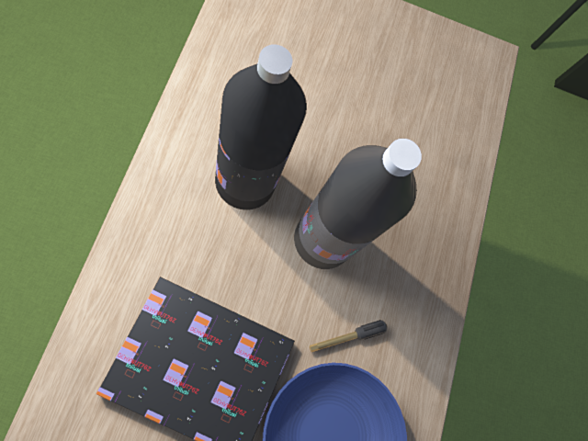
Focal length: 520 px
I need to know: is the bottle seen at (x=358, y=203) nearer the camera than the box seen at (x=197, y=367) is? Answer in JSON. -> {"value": true}
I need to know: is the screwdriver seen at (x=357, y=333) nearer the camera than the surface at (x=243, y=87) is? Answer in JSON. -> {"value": false}
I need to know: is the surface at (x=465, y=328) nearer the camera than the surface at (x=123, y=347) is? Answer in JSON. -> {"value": false}
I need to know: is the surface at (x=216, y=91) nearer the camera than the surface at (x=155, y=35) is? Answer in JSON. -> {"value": true}
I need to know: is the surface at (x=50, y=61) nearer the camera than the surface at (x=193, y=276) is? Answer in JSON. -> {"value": false}
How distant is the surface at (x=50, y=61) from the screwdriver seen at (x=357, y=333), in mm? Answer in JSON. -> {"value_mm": 1539}
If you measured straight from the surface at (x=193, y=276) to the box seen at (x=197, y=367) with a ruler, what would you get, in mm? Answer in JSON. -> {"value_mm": 121}
